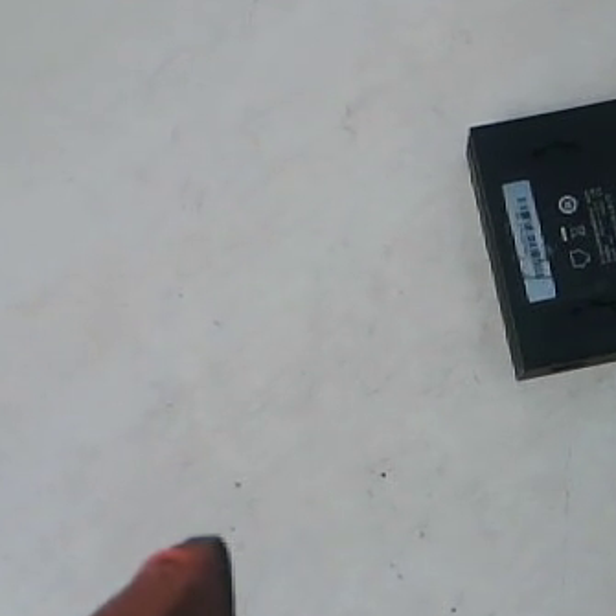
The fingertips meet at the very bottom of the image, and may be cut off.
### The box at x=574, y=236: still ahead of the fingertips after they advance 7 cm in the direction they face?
Yes.

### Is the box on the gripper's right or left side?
right

